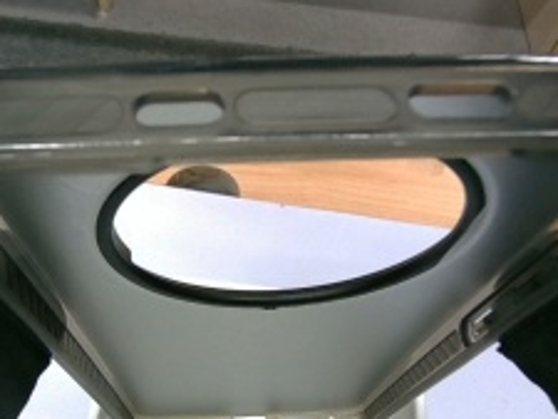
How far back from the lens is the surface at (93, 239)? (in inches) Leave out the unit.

2.4

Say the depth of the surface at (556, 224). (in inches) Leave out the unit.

2.5

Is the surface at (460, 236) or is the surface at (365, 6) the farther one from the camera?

surface at (365, 6)

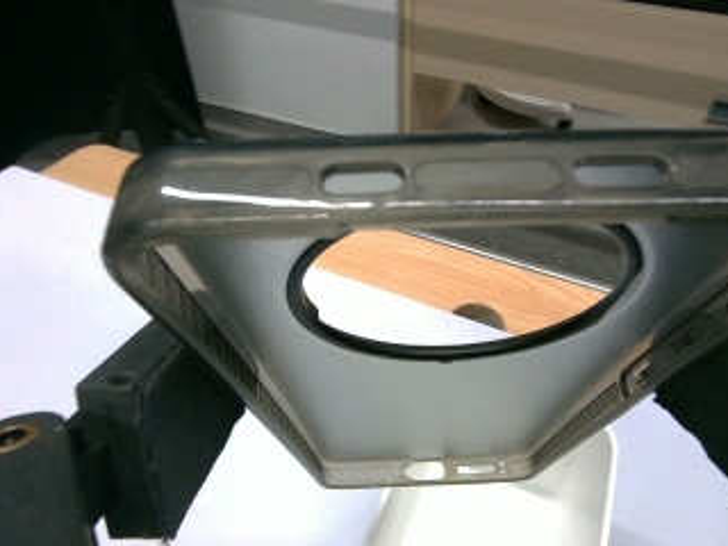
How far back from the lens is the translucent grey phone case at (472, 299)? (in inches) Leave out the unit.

17.1

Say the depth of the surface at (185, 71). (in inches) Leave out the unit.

57.1

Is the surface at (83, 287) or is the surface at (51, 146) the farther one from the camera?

surface at (51, 146)

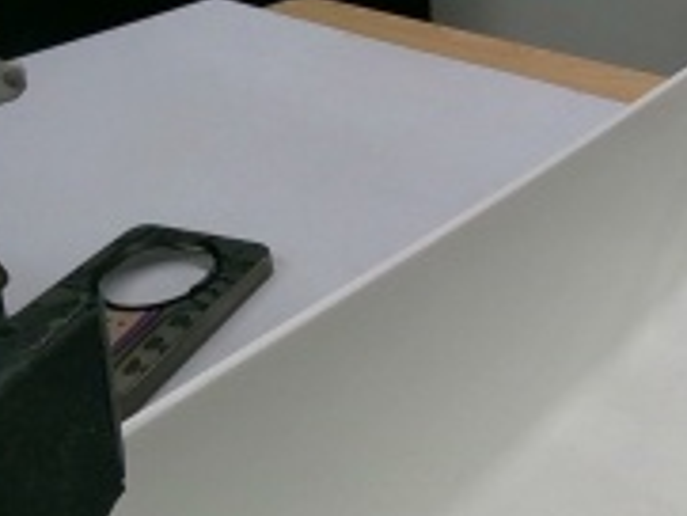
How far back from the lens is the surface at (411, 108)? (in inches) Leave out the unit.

19.9

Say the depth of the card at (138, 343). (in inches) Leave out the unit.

12.6

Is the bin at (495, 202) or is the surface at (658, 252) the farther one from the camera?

surface at (658, 252)

